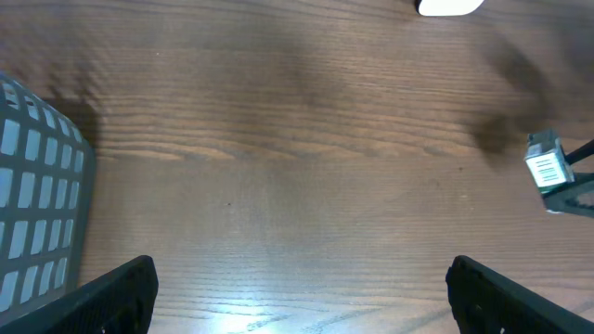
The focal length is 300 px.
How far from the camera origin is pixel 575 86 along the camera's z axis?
42.8cm

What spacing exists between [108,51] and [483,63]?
19.80 inches

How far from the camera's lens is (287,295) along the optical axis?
13.73 inches

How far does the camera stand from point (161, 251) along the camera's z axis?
1.131ft

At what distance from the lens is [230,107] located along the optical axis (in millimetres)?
380

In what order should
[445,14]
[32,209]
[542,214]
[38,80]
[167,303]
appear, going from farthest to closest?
[445,14] > [542,214] > [38,80] > [167,303] > [32,209]

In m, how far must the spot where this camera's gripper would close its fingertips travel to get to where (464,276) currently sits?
0.049

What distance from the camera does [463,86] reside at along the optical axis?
41.3cm

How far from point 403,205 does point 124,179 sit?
1.112 feet

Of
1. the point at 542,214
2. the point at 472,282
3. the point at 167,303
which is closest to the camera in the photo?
the point at 472,282

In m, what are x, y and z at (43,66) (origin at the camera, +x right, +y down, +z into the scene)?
(-0.317, -0.126, 0.368)

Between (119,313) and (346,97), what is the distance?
0.359 meters

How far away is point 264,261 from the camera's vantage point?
353mm

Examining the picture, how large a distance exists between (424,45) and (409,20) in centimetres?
4.2

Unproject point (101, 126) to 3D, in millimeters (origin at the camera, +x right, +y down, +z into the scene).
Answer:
(-240, -51, 362)

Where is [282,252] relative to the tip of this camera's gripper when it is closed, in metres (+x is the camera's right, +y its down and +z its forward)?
(-0.020, 0.066, 0.261)

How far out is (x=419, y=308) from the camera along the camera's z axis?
0.359 meters

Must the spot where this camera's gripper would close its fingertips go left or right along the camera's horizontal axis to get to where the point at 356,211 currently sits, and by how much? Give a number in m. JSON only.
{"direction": "right", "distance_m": 0.071}

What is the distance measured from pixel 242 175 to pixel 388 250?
0.199 metres

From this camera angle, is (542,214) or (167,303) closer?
(167,303)

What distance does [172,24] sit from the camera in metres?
0.391

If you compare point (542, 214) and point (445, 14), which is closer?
point (542, 214)

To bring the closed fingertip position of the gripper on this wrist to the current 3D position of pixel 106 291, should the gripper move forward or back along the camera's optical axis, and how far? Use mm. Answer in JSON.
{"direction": "back", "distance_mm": 23}

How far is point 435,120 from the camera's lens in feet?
1.314

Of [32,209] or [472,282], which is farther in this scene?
[32,209]

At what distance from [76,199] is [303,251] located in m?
0.247

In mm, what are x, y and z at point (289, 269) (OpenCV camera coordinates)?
(-13, 119, 354)
